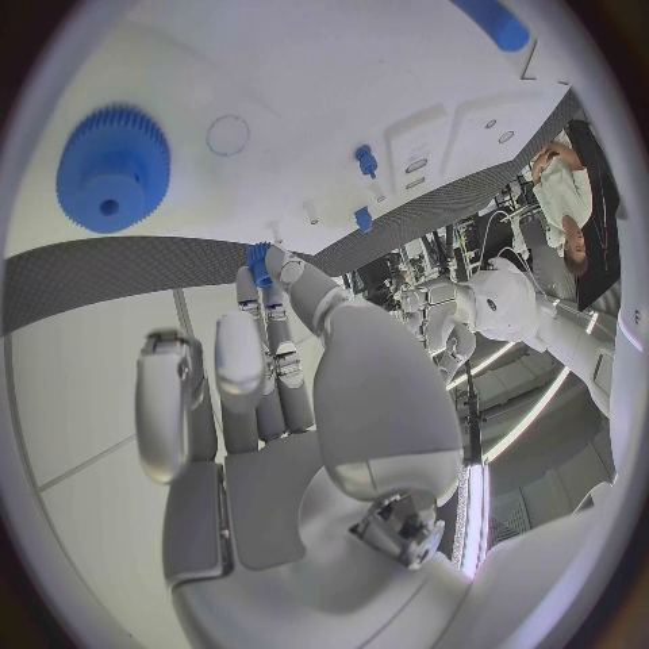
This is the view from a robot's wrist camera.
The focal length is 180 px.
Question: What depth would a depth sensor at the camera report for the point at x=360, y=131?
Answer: 103 mm

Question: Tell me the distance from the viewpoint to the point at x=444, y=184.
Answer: 210 mm

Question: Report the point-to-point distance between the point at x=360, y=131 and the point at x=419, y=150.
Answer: 76 mm

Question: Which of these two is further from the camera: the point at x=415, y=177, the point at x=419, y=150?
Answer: The point at x=415, y=177

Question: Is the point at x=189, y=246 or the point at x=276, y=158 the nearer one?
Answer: The point at x=276, y=158

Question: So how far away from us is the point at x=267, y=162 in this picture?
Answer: 100 mm

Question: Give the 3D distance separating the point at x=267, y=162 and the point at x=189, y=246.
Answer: 92 mm

